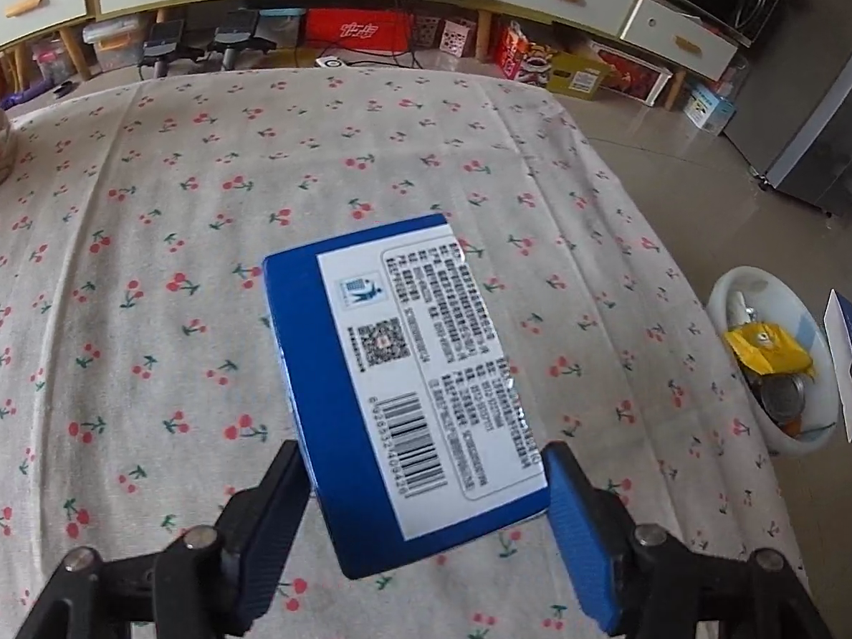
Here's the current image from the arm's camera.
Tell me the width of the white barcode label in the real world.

3.9 centimeters

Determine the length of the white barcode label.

7.6 centimeters

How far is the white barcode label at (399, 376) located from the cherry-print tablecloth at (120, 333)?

16.0 centimeters

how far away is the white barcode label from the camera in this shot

10.7 centimeters

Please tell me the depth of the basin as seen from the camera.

33.5 centimeters

